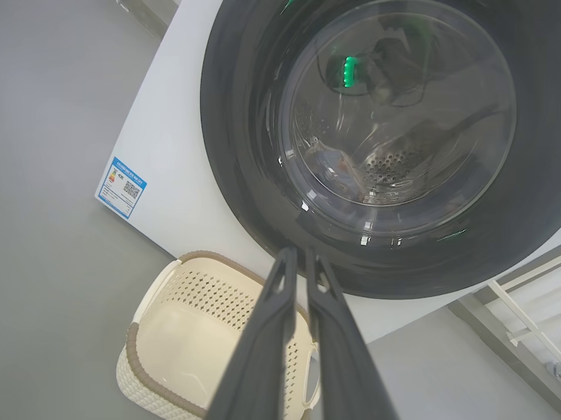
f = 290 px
- depth of the point at (94, 191)
Tell me briefly.
- I'd say 61.1 cm.
- Along the viewing direction, how far away is the point at (166, 224)? Tell me briefly.
- 55.1 cm or so.
- How far are the point at (77, 221) and the point at (276, 216) from each other? Tell me briefly.
- That's roughly 38.0 cm.
- Give the depth of the point at (276, 216) relative to the camera. Tell me briefly.
- Maybe 43.5 cm.
- in the picture how much farther away the point at (77, 221) is than the point at (331, 83)
Tell me briefly.
- Looks like 17.0 cm.
- The point at (238, 132) or the point at (391, 352): which one is nearer the camera? Tell me briefly.
- Pretty sure it's the point at (238, 132).
